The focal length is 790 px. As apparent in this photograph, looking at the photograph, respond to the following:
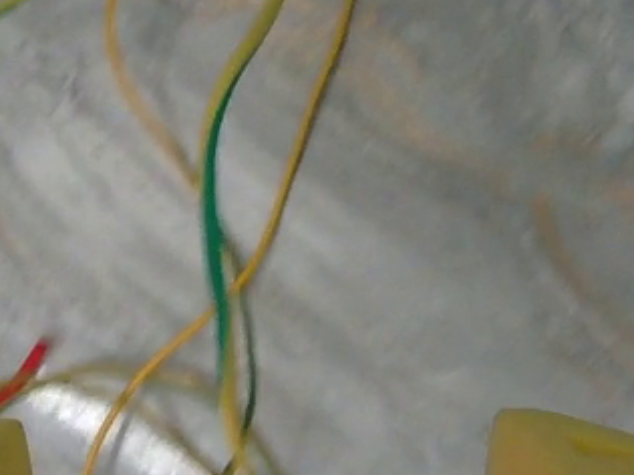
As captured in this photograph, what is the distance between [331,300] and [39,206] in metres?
0.08

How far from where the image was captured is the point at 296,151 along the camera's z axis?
0.17 meters

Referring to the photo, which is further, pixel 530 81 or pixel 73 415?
pixel 73 415

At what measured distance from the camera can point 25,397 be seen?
0.19 meters

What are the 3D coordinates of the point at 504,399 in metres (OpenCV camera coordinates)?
(0.038, 0.033, 0.168)

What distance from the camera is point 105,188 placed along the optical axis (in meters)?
0.18

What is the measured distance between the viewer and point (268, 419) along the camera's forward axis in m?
0.18

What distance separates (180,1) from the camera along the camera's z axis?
0.18 meters

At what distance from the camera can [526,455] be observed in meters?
0.09

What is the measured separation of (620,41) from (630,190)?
3.0 cm

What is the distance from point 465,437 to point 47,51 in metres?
0.13

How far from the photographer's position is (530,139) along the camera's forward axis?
0.16 m

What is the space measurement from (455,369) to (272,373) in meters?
0.04

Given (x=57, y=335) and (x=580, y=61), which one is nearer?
(x=580, y=61)

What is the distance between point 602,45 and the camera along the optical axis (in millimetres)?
159

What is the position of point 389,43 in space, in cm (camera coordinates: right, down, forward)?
(1.6, -4.2, 16.8)

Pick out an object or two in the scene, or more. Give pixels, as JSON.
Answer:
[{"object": "green cable", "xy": [214, 218]}]

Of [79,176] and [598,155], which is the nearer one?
[598,155]
